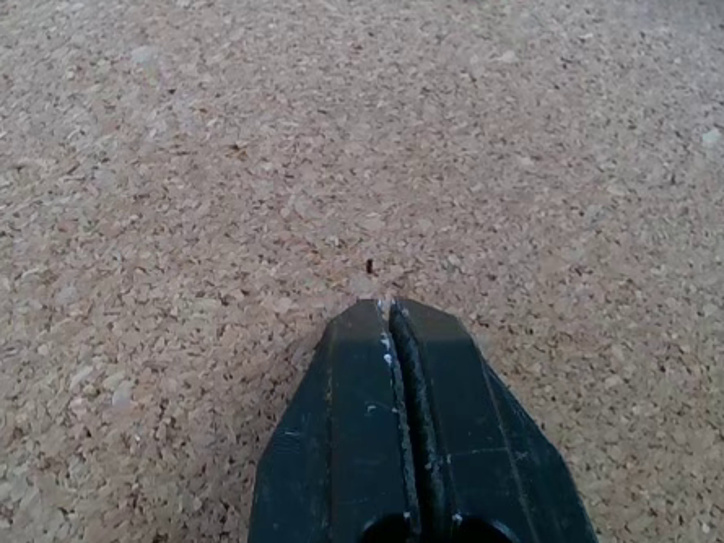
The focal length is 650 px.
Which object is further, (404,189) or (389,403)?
(404,189)

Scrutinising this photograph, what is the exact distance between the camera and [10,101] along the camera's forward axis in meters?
0.129

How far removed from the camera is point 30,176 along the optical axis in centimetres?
11.8

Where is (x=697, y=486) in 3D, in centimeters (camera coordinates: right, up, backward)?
(5.1, -3.3, -10.0)

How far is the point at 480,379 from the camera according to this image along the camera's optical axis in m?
0.077

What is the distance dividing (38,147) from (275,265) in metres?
0.054

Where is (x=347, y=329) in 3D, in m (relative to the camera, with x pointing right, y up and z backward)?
(-0.002, -0.008, -0.092)

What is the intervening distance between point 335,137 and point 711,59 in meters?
0.105

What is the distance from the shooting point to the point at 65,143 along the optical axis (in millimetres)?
124

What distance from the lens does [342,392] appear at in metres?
0.078

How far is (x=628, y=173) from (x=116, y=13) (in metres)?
0.123

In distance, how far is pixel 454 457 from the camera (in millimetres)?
65

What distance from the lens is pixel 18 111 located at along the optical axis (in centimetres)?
12.7

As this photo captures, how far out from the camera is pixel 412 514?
0.062 meters

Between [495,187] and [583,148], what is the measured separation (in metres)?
0.026

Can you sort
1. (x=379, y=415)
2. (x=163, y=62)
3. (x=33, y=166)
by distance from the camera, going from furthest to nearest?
(x=163, y=62) > (x=33, y=166) > (x=379, y=415)

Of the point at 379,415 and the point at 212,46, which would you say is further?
the point at 212,46

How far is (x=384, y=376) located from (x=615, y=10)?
0.146 metres

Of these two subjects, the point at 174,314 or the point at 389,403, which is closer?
the point at 389,403

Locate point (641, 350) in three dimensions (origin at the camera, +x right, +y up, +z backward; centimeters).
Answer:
(4.8, -1.4, -11.4)

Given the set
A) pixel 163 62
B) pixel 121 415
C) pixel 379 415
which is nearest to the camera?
pixel 379 415

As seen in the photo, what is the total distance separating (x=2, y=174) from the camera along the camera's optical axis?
0.384ft
